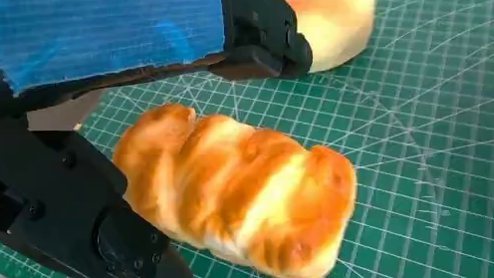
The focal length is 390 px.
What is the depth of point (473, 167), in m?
0.179
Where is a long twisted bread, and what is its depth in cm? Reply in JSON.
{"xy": [241, 189], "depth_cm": 15.2}
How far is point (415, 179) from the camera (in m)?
0.182
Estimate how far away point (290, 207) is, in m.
0.148
